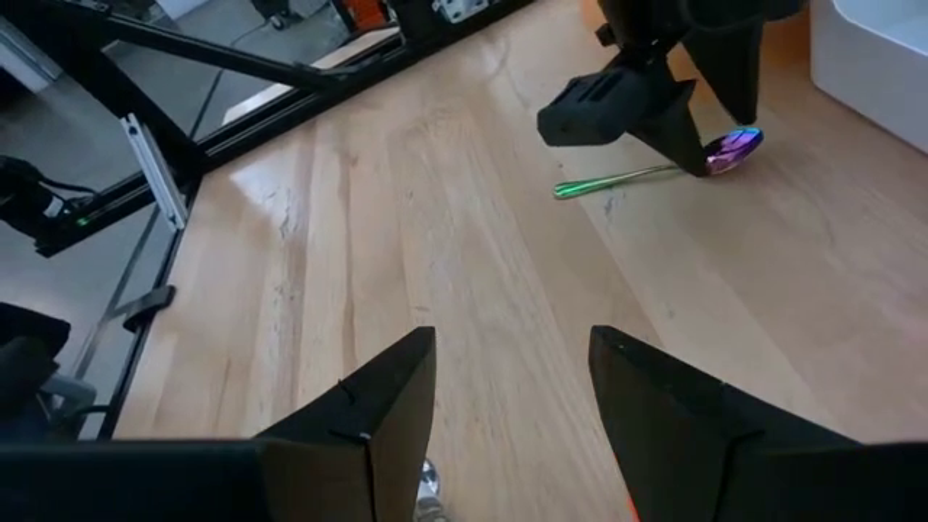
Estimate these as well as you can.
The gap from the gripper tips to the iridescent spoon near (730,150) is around 0.252 m.
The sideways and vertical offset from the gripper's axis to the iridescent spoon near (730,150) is 0.153 m right and 0.021 m up.
